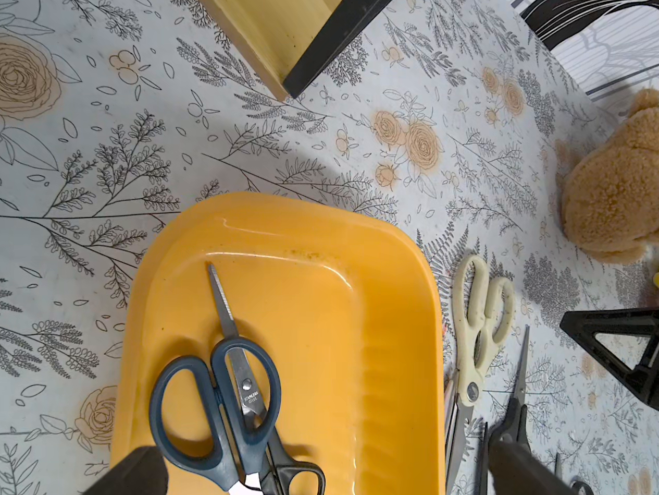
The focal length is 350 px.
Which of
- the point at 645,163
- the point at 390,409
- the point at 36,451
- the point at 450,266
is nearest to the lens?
the point at 36,451

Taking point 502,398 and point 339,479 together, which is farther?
point 502,398

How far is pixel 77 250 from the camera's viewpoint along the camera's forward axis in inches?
6.72

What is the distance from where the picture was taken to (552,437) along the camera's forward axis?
37.0 centimetres

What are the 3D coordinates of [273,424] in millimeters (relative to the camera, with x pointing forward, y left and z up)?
(191, 31, -92)

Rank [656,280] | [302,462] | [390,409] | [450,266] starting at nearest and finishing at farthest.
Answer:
[302,462] < [390,409] < [450,266] < [656,280]

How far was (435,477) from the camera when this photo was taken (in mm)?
199

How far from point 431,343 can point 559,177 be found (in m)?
0.348

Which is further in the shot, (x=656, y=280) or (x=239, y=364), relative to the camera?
(x=656, y=280)

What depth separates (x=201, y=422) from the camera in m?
0.185

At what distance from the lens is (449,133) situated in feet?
1.116

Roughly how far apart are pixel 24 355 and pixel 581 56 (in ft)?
2.126

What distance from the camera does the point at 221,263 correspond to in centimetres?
20.3

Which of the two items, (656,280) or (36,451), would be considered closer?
(36,451)

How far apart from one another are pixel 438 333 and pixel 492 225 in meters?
0.188

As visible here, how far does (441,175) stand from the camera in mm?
327

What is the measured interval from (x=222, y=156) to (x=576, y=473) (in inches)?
18.60

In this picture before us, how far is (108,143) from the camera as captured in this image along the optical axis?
7.27 inches

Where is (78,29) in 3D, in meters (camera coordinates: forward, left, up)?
(0.184, 0.131, 0.106)

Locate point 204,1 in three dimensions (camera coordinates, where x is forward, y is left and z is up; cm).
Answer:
(22.0, 7.7, 14.1)

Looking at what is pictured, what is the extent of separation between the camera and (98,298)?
173mm

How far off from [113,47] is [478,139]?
1.044 feet

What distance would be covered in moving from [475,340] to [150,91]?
0.306 m
